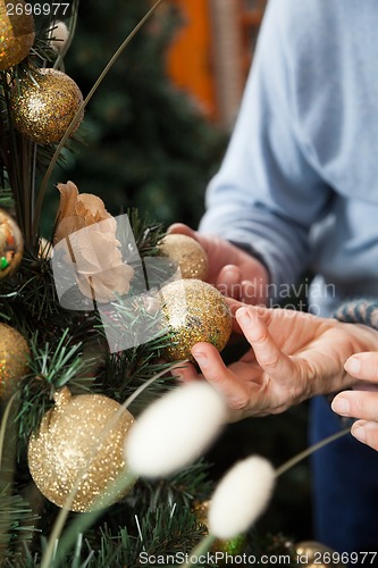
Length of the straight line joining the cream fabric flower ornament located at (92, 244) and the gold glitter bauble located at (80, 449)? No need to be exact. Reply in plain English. The distance of the cream fabric flower ornament located at (92, 244) from the gold glitter bauble located at (80, 449) is about 14 cm.
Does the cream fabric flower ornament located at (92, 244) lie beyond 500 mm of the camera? Yes.
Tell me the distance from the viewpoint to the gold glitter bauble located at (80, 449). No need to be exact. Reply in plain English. From the lens, the gold glitter bauble located at (80, 449) is about 66 cm away.
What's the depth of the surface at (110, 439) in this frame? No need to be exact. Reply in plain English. In camera coordinates, the surface at (110, 439) has a depth of 67 cm.
